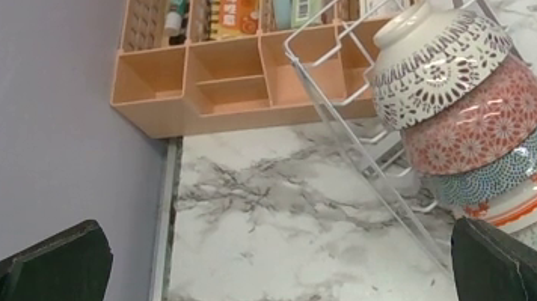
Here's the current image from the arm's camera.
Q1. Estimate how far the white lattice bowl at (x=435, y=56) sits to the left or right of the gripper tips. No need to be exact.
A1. right by 9cm

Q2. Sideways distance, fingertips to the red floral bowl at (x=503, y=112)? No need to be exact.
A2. right by 14cm

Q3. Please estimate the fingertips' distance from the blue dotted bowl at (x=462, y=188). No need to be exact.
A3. around 30cm

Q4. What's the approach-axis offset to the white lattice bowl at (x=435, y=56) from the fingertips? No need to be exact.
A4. around 22cm

